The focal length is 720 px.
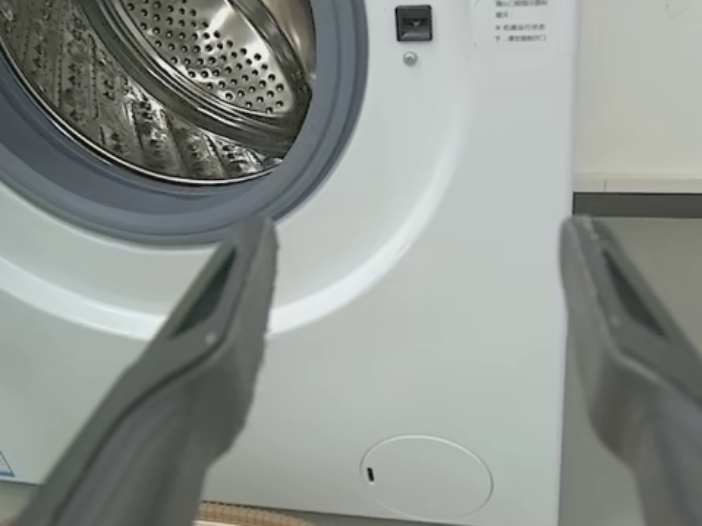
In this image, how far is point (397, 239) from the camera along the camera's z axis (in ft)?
1.689

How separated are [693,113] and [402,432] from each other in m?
0.683

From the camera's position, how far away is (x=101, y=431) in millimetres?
79

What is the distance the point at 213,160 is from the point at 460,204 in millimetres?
448

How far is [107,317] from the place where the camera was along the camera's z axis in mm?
621

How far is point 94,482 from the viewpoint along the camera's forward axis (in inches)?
2.88

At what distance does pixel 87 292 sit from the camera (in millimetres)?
622

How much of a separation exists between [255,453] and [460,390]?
0.204m

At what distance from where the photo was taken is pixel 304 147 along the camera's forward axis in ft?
1.623

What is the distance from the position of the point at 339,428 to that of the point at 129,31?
575mm

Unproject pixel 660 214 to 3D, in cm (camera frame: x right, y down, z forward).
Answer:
(47.5, -7.5, 108.6)

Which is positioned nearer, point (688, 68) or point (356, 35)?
point (356, 35)

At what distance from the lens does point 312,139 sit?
0.491m

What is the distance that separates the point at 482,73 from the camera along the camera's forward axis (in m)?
0.420

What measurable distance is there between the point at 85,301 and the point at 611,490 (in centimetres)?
52.3

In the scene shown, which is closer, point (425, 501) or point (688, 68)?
point (425, 501)

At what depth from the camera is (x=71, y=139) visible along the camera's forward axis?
63.1cm

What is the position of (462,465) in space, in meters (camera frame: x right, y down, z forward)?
(0.093, 0.169, 0.623)

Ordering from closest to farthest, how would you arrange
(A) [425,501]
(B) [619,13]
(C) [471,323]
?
(C) [471,323]
(A) [425,501]
(B) [619,13]

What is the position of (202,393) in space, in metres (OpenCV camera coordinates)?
(-0.017, 0.015, 0.086)

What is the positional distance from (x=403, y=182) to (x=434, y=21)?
0.115 m

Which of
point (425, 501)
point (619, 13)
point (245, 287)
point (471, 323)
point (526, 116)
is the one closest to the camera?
point (245, 287)

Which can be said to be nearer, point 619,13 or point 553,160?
point 553,160
